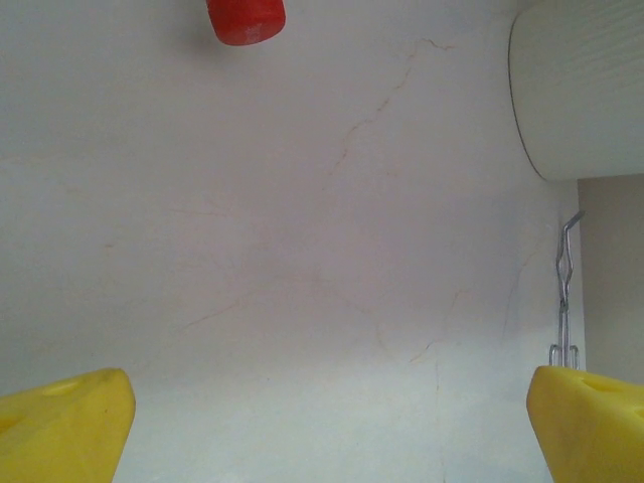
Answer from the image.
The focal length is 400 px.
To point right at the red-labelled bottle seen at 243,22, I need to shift thirty-three millimetres left and eighty-two millimetres up.
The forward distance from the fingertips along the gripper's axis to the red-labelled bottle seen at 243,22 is one hundred three millimetres.
